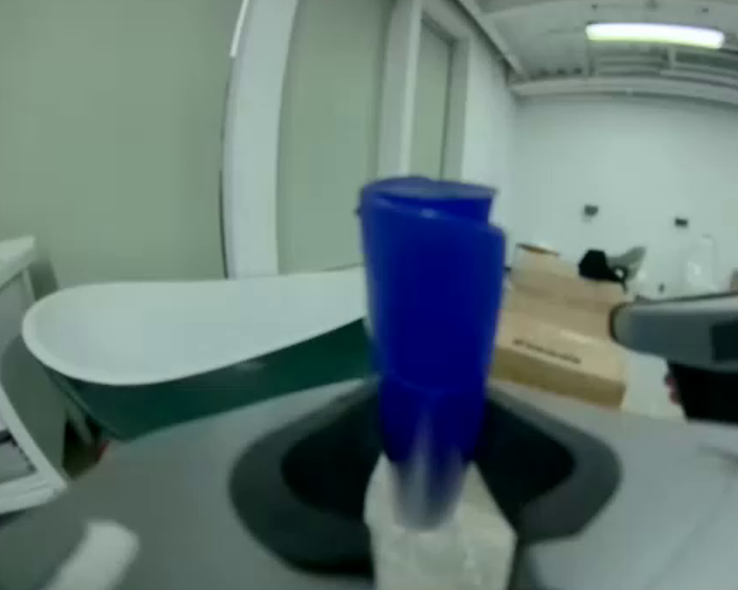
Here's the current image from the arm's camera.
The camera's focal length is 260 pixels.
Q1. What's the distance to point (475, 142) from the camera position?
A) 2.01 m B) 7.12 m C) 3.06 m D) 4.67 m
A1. A) 2.01 m

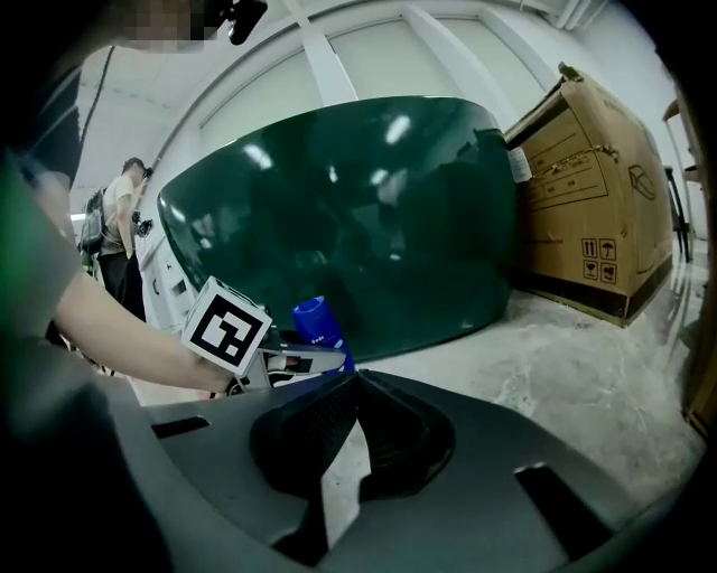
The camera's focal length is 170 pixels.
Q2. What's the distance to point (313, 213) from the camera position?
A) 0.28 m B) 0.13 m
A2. A) 0.28 m

